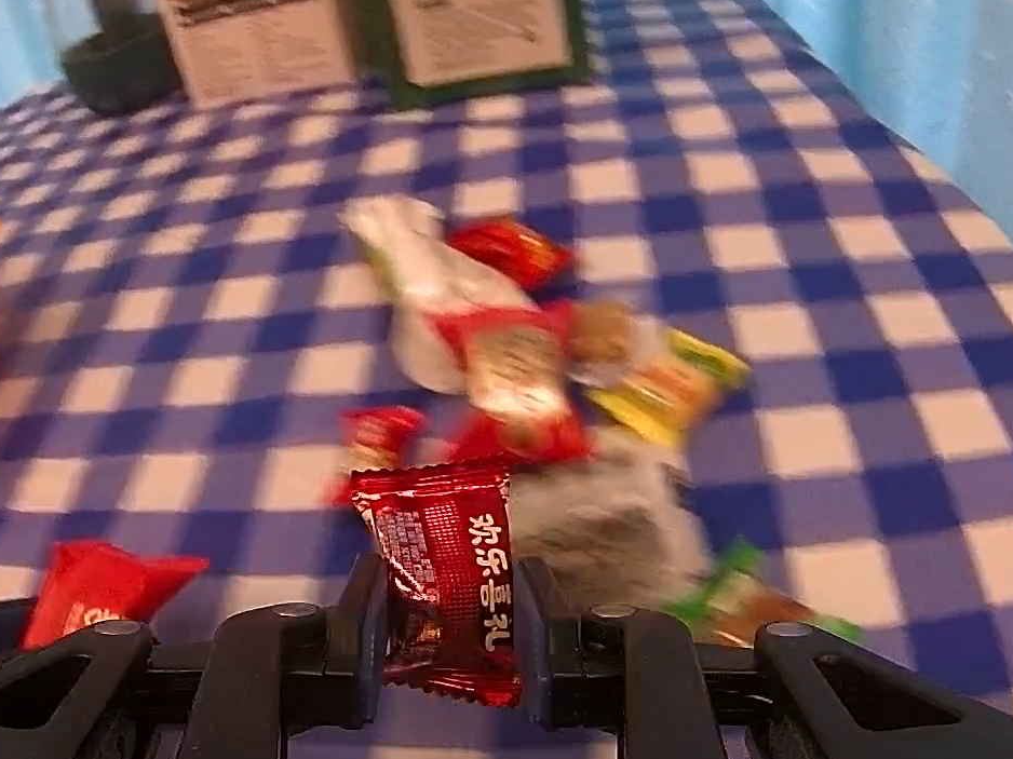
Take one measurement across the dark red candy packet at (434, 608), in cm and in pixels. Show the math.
Physical size ~ 4.1 cm
Edges: (427, 466), (439, 695)
Size in the image = sqrt((439 - 427)**2 + (695 - 466)**2) = 229 px
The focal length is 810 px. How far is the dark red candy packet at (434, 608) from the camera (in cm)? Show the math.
Depth = focal length * physical size / size in the image = 810 * 4.1 / 229 = 14.5 cm
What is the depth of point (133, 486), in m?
0.282
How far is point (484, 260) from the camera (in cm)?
32.5
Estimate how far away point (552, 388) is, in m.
0.246
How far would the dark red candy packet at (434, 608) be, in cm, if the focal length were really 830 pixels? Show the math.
Depth = focal length * physical size / size in the image = 830 * 4.1 / 229 = 14.9 cm
